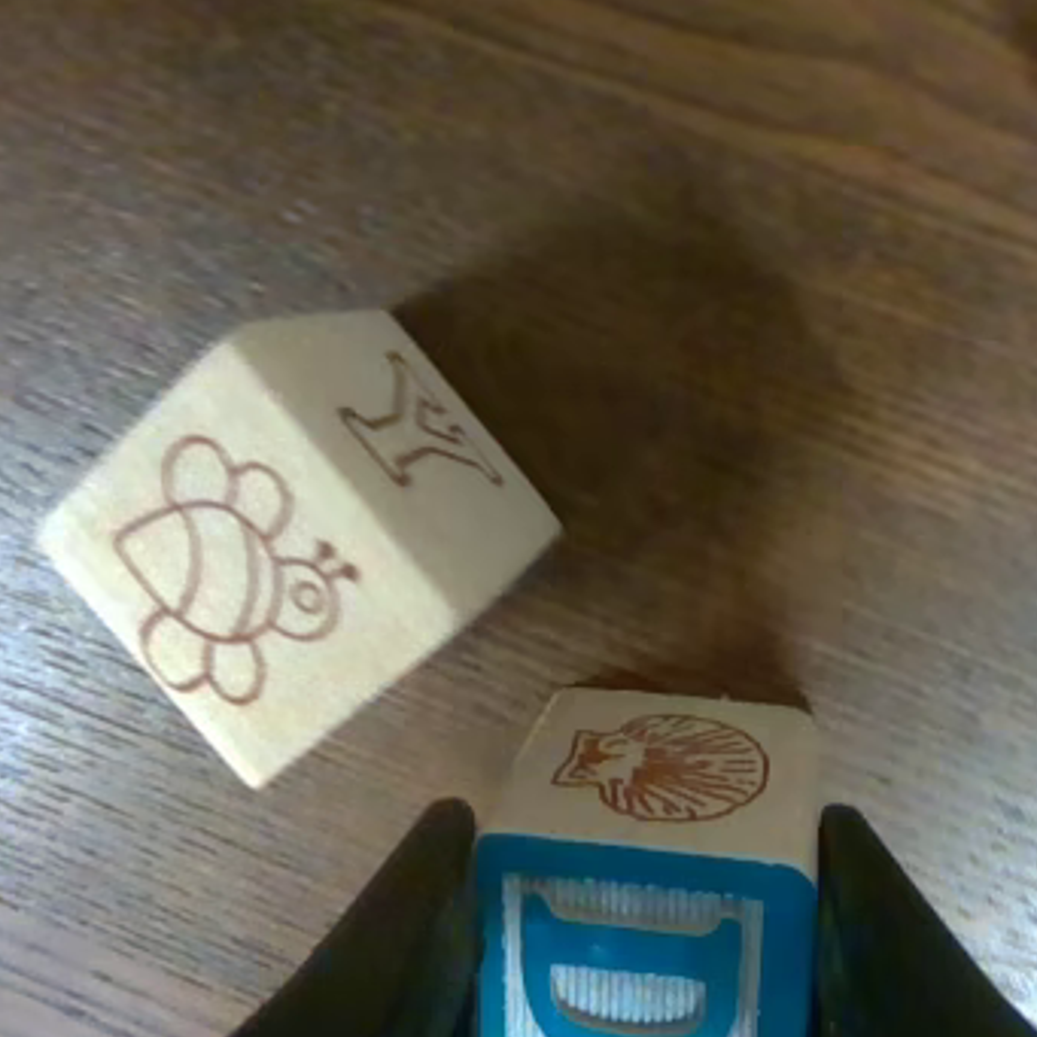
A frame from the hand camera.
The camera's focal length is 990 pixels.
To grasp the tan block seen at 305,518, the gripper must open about 3.9 centimetres.
